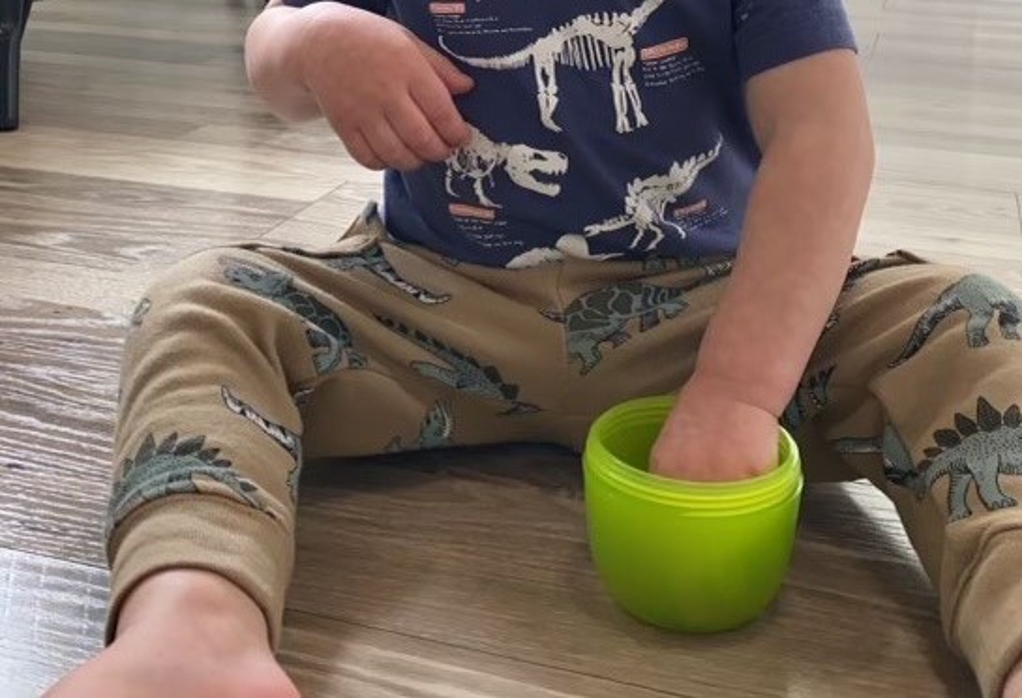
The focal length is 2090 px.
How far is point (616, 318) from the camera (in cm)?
101.4
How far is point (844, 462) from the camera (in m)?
0.987
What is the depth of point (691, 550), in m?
0.854
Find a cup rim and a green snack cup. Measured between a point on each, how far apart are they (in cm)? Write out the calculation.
Cup rim: at (687, 488), depth: about 84.7 cm
Green snack cup: at (685, 528), depth: about 84.9 cm
Difference across the image: about 1.6 cm
Depth difference = 84.9 - 84.7 = 0.2 cm
Total distance = sqrt(difference across the image^2 + depth difference^2) = sqrt(1.6^2 + 0.2^2) = 1.6 cm
